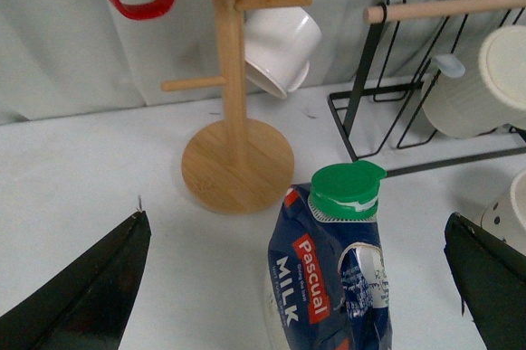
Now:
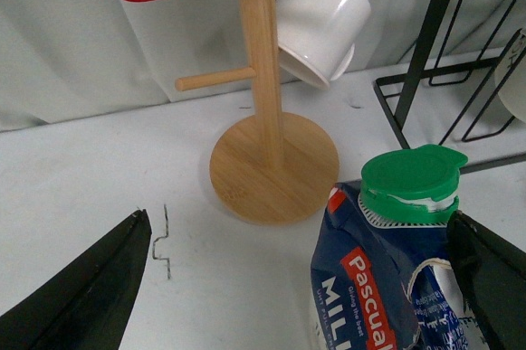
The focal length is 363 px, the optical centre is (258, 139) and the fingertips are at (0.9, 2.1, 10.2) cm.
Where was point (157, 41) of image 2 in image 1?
[140, 50]
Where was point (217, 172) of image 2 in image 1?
[188, 168]
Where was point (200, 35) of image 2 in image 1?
[179, 47]
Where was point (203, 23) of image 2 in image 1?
[182, 37]
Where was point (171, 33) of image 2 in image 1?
[154, 44]
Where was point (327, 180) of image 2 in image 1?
[284, 177]
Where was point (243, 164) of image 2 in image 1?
[212, 161]
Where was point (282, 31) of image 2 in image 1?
[249, 49]
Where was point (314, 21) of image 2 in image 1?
[275, 42]
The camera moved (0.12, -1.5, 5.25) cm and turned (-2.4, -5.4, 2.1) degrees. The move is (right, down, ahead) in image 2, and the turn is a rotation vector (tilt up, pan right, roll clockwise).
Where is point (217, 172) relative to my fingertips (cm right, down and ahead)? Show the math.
Match in image 1: (188, 168)
Lens distortion: small
Without the rotation = (188, 168) rotated by (2.4, 5.4, -2.1) degrees = (224, 154)
Shift in y = 154 − 172 = -18 px
Pixels from centre = 154 − 139 = 15 px
Depth = (focal length × move down − pixels from centre × move ahead) ÷ shift = (363 × (-1.5) − 15 × 5.25) ÷ (-18) = (-544.5 − 78.75) ÷ (-18) = -623.25 ÷ (-18) = 34.6 cm
Right of the camera = (x − centre x) × depth ÷ focal length = (217 − 258) × 34.6 ÷ 363 = -3.9 cm
Down from the camera = (y − centre y) × depth ÷ focal length = (172 − 139) × 34.6 ÷ 363 = 3.1 cm
Offset = (right, down, depth) − fingertips = (-3.9, 3.1, 34.6) − (0.9, 2.1, 10.2) = (-4.8, 1.0, 24.4) cm
Between the fingers? no
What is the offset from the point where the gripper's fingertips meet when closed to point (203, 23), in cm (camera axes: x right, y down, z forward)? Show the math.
Match in image 1: (182, 37)
Lens distortion: small, but the shift is too small to rely on once the turn is undone
Depth by eye ≈ 30.9 cm
Right of the camera = (x − centre x) × depth ÷ focal length = (203 − 258) × 30.9 ÷ 363 = -4.7 cm
Down from the camera = (y − centre y) × depth ÷ focal length = (23 − 139) × 30.9 ÷ 363 = -9.9 cm
Offset = (right, down, depth) − fingertips = (-4.7, -9.9, 30.9) − (0.9, 2.1, 10.2) = (-5.6, -12.0, 20.7) cm
Between the fingers? no
